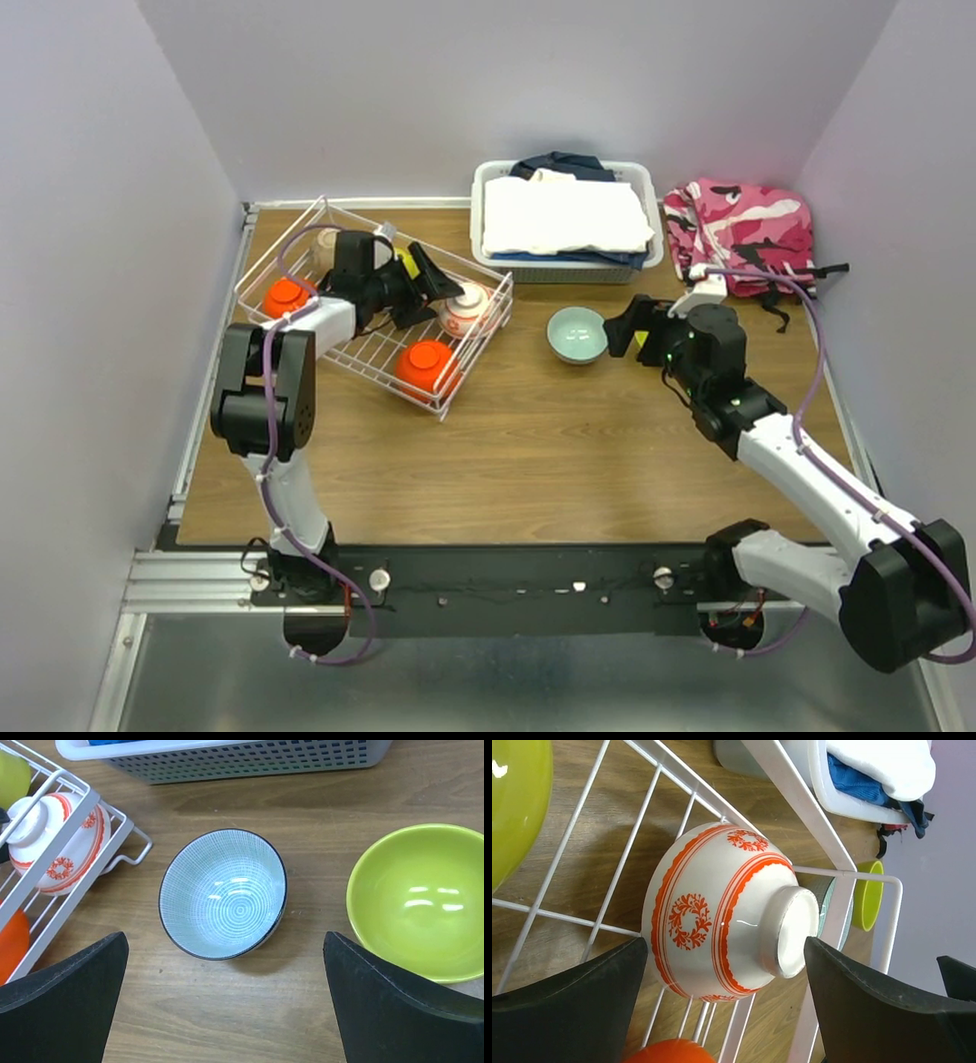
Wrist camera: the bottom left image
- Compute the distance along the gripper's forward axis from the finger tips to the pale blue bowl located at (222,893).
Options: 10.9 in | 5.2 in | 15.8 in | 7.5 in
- 5.2 in
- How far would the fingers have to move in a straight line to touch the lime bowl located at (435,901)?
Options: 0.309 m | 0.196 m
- 0.196 m
